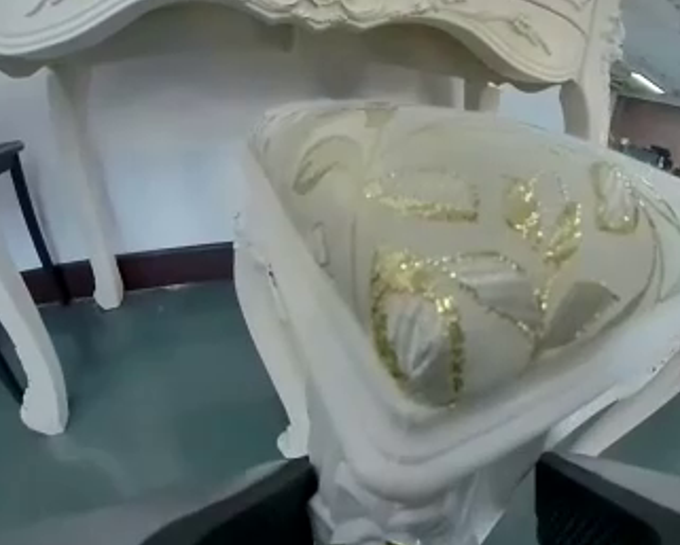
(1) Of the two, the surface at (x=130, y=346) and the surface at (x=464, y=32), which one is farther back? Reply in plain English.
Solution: Of the surface at (x=130, y=346) and the surface at (x=464, y=32), the more remote from the camera is the surface at (x=130, y=346).
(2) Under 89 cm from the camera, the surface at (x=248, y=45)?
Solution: yes
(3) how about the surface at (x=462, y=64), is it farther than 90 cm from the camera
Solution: no
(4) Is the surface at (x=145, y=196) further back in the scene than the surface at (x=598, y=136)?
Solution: yes
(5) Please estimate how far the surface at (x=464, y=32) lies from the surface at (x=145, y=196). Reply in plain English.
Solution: A string stretched from the surface at (x=464, y=32) to the surface at (x=145, y=196) would measure 71.3 cm.
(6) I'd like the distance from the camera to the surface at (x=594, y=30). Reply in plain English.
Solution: The surface at (x=594, y=30) is at a depth of 34.9 cm.
